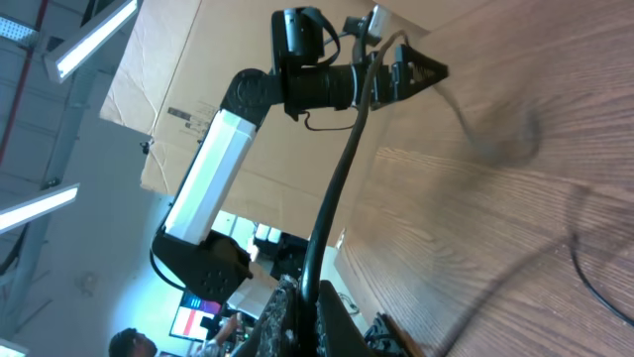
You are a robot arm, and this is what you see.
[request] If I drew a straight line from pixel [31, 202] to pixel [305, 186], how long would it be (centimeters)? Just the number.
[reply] 364.2
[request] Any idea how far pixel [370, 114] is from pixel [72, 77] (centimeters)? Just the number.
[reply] 393.8
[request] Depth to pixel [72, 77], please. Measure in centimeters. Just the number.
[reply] 357.9
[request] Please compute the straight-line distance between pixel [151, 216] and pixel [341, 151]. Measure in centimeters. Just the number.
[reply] 380.1
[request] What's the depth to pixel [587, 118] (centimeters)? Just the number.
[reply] 42.0
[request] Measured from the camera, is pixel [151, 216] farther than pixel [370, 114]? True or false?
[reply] true
